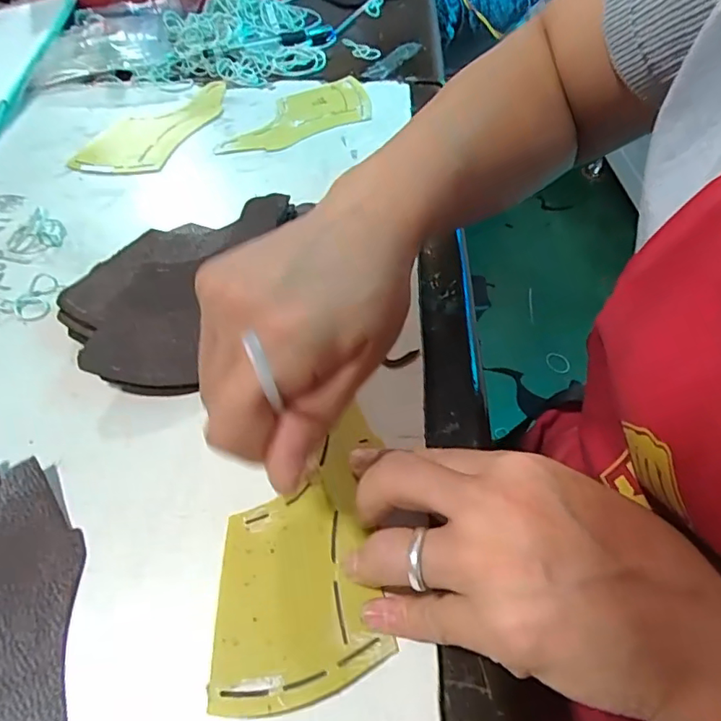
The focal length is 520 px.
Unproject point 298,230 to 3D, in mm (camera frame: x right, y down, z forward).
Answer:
(-25, -52, 209)

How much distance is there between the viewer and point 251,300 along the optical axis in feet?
0.602

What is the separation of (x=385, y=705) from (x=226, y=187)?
0.348 metres

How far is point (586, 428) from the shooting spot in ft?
0.934

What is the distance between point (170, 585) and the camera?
0.229 metres

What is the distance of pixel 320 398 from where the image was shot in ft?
0.616

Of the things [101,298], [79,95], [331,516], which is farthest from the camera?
[79,95]

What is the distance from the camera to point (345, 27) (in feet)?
1.875

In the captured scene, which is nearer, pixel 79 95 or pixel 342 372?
pixel 342 372

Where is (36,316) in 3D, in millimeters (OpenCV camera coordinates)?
(-201, -27, 324)

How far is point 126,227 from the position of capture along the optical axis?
36.4cm

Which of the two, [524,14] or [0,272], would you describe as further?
[524,14]

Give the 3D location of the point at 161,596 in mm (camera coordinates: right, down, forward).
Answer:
(-87, 103, 227)

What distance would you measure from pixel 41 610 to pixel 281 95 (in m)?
0.433

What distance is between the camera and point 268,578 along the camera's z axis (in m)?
0.227

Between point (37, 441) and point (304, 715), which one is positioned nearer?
point (304, 715)

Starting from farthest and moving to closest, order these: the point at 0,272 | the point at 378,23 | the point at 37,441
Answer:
the point at 378,23, the point at 0,272, the point at 37,441

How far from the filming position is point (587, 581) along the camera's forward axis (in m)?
0.167

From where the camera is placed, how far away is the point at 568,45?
0.286 metres

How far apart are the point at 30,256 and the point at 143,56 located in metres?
0.252

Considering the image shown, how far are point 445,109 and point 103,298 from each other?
0.732 ft

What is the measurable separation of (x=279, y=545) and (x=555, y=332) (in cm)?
124.1

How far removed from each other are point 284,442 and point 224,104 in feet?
1.285
